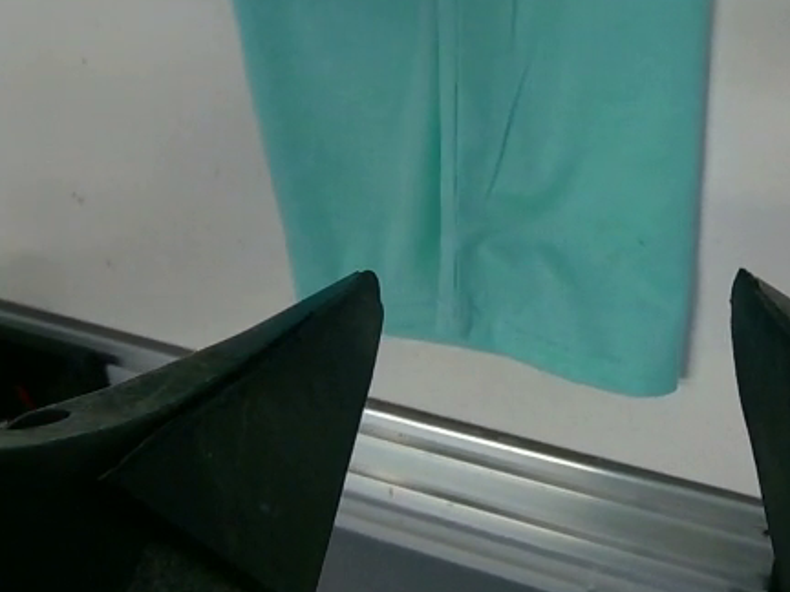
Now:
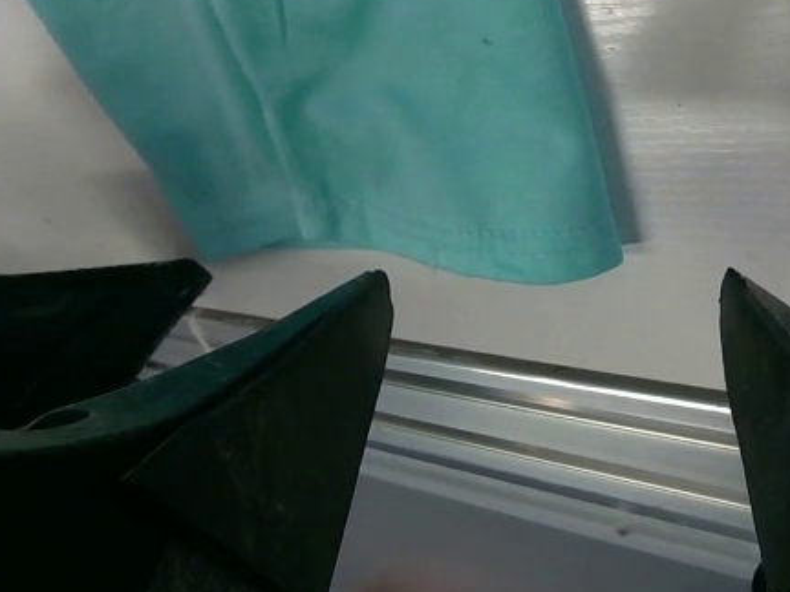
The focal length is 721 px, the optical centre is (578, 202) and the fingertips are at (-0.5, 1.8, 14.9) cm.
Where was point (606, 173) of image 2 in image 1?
[684, 336]
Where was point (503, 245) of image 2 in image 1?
[610, 366]
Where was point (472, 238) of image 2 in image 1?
[588, 358]
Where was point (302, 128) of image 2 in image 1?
[473, 260]
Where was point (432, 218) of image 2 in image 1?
[558, 339]
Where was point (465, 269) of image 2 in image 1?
[575, 377]
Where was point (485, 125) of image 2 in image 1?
[617, 289]
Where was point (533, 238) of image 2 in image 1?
[631, 365]
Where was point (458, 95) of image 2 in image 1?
[604, 265]
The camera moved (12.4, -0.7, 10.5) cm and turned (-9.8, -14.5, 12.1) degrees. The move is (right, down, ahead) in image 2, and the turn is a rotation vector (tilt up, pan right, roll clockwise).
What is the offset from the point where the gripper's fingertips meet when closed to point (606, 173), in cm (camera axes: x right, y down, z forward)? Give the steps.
Match in image 1: (684, 336)
Lens distortion: small
With the camera's turn undone = (684, 336) rotated by (9.8, 14.5, -12.1) degrees = (893, 170)
Disparity in x = 893 - 606 = 287 px
Pixels from centre = 893 - 578 = 315 px
Depth = (focal length * move right - pixels from centre * move ahead) / disparity = (721 * 12.4 - 315 * 10.5) / 287 = (8940.4 - 3307.5) / 287 = 5632.9 / 287 = 19.6 cm
Right of the camera = (x - centre x) * depth / focal length = (606 - 578) * 19.6 / 721 = 0.8 cm
Down from the camera = (y - centre y) * depth / focal length = (173 - 202) * 19.6 / 721 = -0.8 cm
Offset = (right, down, depth) - fingertips = (0.8, -0.8, 19.6) - (-0.5, 1.8, 14.9) = (1.3, -2.6, 4.7) cm
Between the fingers? no
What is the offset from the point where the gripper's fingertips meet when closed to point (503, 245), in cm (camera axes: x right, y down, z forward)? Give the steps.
Match in image 1: (610, 366)
Lens distortion: small
With the camera's turn undone = (610, 366) rotated by (9.8, 14.5, -12.1) degrees = (817, 215)
Disparity in x = 817 - 503 = 314 px
Pixels from centre = 817 - 578 = 239 px
Depth = (focal length * move right - pixels from centre * move ahead) / disparity = (721 * 12.4 - 239 * 10.5) / 314 = (8940.4 - 2509.5) / 314 = 6430.9 / 314 = 20.5 cm
Right of the camera = (x - centre x) * depth / focal length = (503 - 578) * 20.5 / 721 = -2.1 cm
Down from the camera = (y - centre y) * depth / focal length = (245 - 202) * 20.5 / 721 = 1.2 cm
Offset = (right, down, depth) - fingertips = (-2.1, 1.2, 20.5) - (-0.5, 1.8, 14.9) = (-1.6, -0.6, 5.6) cm
Between the fingers? no
